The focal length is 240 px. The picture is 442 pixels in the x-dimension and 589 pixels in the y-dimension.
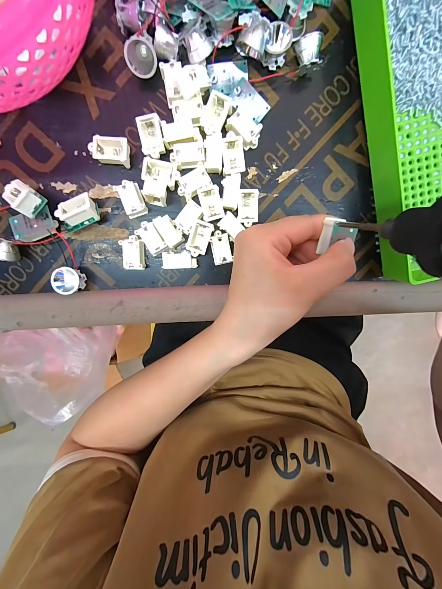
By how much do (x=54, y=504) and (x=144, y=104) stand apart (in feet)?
1.083

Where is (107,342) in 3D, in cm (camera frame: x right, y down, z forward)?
(-27.6, 11.5, 57.9)

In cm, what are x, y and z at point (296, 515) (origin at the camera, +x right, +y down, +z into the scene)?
(5.4, 15.9, 17.4)

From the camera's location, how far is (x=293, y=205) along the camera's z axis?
21.7 centimetres

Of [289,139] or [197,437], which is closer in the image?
[289,139]

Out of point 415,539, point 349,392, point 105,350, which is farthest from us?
point 105,350

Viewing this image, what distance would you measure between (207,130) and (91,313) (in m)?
0.182

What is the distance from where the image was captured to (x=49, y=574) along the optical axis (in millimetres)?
149

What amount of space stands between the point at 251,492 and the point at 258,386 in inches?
5.05

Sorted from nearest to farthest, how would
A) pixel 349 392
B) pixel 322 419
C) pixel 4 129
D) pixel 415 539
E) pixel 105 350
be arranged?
pixel 415 539, pixel 4 129, pixel 322 419, pixel 349 392, pixel 105 350

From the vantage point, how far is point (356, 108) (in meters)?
0.203

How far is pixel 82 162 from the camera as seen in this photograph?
199 millimetres

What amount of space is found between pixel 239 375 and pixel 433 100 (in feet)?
1.026

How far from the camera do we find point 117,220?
210mm

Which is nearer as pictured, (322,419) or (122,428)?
(122,428)

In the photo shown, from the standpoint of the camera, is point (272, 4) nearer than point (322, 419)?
Yes

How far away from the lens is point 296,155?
20.9cm

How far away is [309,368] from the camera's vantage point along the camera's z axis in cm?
30.5

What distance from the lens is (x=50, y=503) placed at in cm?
18.9

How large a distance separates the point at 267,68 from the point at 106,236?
195 mm

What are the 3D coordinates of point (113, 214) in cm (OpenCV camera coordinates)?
(-9.5, -7.1, 20.9)

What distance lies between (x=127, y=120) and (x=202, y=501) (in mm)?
311

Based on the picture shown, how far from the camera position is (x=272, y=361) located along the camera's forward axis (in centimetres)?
30.0
